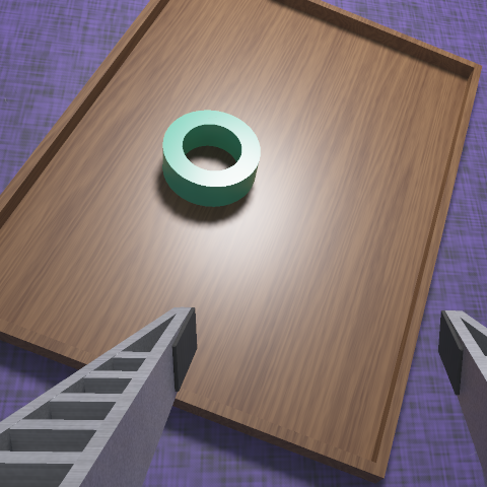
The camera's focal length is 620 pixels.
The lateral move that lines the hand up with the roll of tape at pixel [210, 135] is 6 cm left.
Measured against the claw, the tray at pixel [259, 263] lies left.
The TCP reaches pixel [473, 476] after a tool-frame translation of 7 cm right, 13 cm down and 11 cm forward.
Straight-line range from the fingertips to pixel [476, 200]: 26 cm.
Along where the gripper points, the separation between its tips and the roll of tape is 21 cm.
